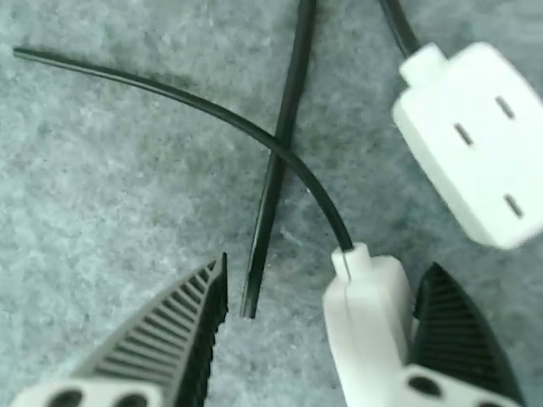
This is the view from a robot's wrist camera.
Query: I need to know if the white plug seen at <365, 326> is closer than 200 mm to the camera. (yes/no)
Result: yes
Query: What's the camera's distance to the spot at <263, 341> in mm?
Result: 135
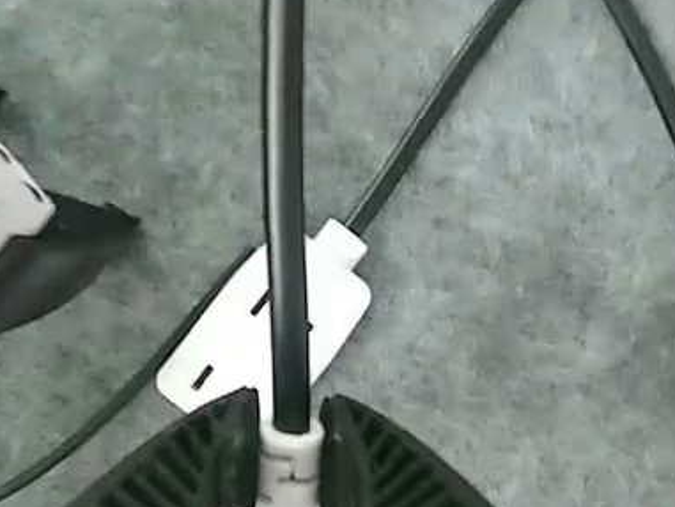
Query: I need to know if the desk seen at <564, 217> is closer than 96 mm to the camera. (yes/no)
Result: no
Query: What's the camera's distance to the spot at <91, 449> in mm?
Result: 204
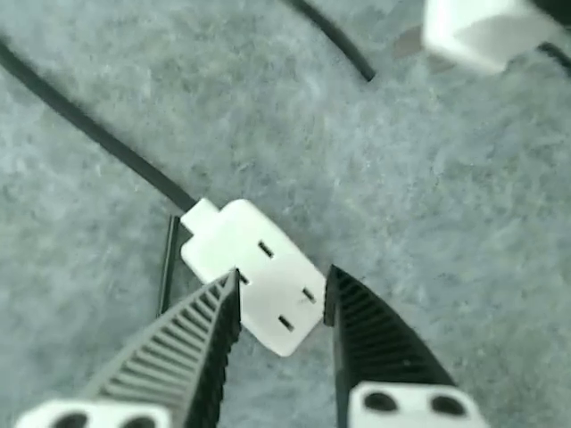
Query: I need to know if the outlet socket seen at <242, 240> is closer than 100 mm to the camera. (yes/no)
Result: no
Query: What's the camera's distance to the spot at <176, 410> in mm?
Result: 73
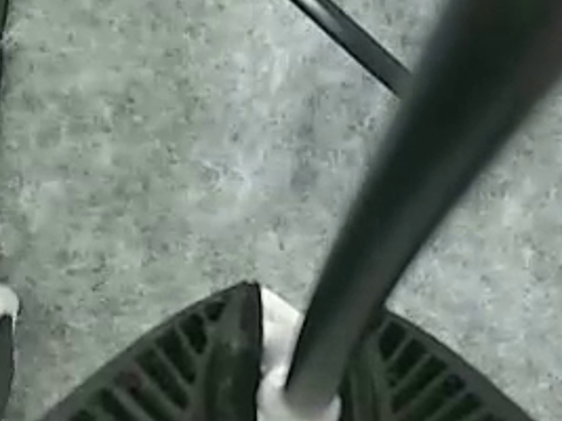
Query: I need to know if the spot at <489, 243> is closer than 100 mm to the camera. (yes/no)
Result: no
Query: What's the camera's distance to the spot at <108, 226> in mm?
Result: 198
